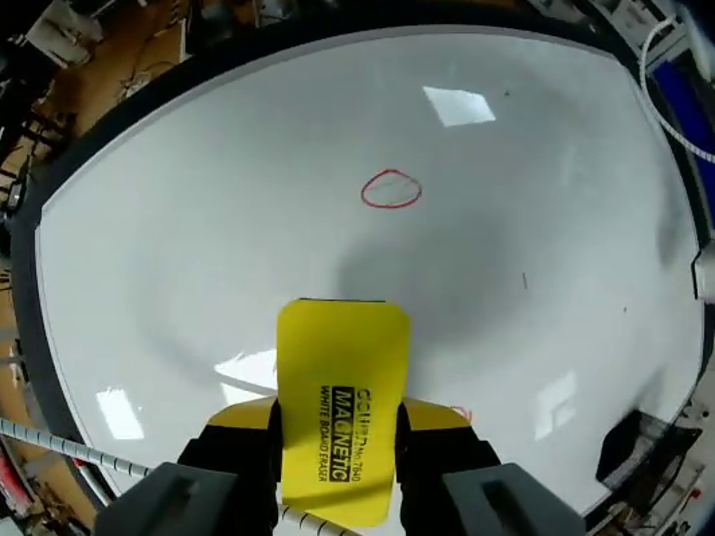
[request] How far is the point at column 129, row 343 from me, looking through this camera, in millimetres? Tell me briefly.
[reply] Approximately 164 mm.
[request] How far is the point at column 307, row 349 from me, looking through this camera, in millimetres? Tell me briefly.
[reply] Approximately 92 mm.
[request] How far is the point at column 295, row 460 from me, looking through this camera, in millimetres? Tell me briefly.
[reply] Approximately 86 mm.
[request] How far is the point at column 471, row 247 from me, looking through this camera, in millimetres? Tell me briefly.
[reply] Approximately 174 mm.
[request] How far is the point at column 133, row 387 from me, looking through this camera, in millimetres? Tell me briefly.
[reply] Approximately 161 mm.
[request] How far is the point at column 101, row 292 from me, looking through this camera, in millimetres? Tell me briefly.
[reply] Approximately 166 mm.
[request] Find the distance between the point at column 227, row 282 and the camera. Answer in millimetres. Tell me briefly.
[reply] I'd estimate 169 mm.
